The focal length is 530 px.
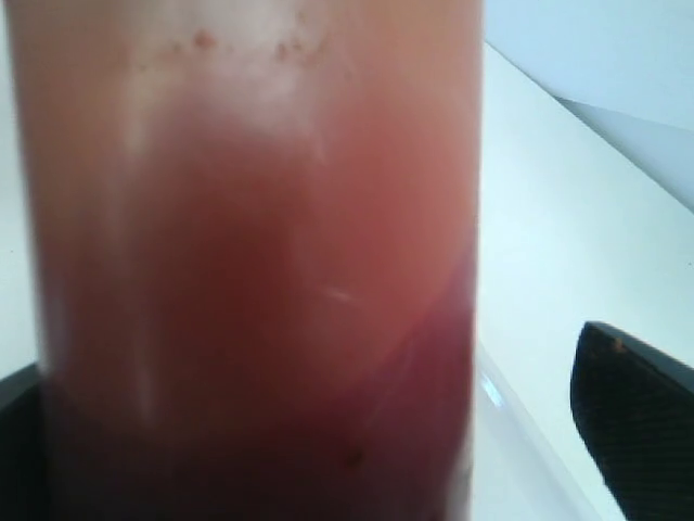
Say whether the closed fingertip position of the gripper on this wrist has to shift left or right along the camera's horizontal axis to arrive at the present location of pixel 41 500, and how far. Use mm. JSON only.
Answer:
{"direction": "left", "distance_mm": 50}

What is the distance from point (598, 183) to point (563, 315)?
0.12 meters

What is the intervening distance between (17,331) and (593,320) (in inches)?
13.03

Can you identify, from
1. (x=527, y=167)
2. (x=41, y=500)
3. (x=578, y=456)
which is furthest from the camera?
(x=527, y=167)

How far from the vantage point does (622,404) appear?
0.325 ft

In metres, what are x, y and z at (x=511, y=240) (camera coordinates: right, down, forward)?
(0.106, 0.001, 0.343)

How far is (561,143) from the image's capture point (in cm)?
40.0

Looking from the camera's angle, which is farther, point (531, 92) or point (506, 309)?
point (531, 92)

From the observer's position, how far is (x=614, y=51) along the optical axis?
358mm

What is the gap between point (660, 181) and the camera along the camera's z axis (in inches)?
14.39

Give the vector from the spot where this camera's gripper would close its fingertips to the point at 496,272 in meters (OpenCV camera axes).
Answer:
(0.090, -0.012, 0.207)

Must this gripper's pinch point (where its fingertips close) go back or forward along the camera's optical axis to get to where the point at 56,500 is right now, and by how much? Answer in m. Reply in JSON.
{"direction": "back", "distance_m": 0.032}

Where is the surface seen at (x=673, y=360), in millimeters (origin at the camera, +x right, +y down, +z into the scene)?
(58, 22, 96)

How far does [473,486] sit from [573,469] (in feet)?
0.16

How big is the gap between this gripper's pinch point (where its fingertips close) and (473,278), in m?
0.21

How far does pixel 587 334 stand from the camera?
4.41 inches

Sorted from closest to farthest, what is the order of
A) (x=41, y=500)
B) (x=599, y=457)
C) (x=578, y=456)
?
1. (x=41, y=500)
2. (x=599, y=457)
3. (x=578, y=456)

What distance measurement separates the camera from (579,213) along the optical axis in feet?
1.17

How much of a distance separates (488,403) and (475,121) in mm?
210

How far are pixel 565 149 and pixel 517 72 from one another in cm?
10.1

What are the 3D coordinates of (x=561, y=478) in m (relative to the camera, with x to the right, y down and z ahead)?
(0.098, 0.110, 0.247)

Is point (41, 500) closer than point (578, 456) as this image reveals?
Yes

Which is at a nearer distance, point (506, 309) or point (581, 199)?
point (506, 309)

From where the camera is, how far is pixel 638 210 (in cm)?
35.5

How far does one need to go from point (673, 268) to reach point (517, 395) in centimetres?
13.4

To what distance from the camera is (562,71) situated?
41.1 centimetres

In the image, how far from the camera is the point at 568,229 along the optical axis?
1.141 feet
